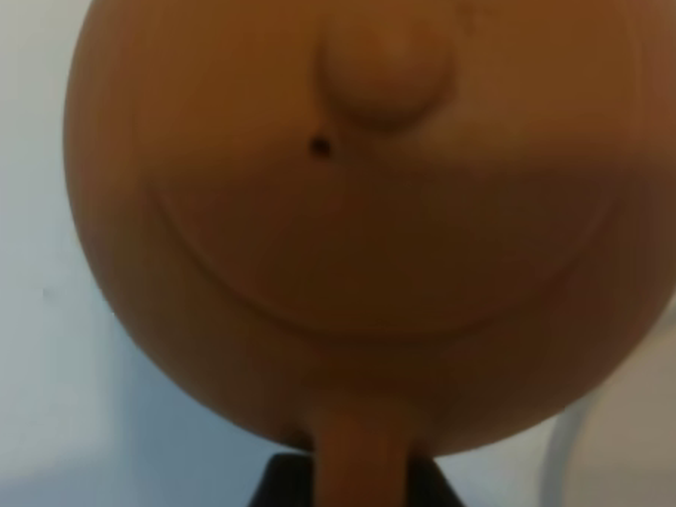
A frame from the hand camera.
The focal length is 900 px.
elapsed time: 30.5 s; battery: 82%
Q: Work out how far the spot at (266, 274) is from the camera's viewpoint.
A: 95 mm
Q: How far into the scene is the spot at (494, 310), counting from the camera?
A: 95 mm
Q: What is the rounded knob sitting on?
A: The brown teapot's lid
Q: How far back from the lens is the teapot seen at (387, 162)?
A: 92 mm
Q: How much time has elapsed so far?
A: 30.5 s
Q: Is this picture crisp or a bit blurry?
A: A bit blurry
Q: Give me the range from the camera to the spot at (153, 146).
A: 97 mm
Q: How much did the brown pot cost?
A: Can't tell from the photo
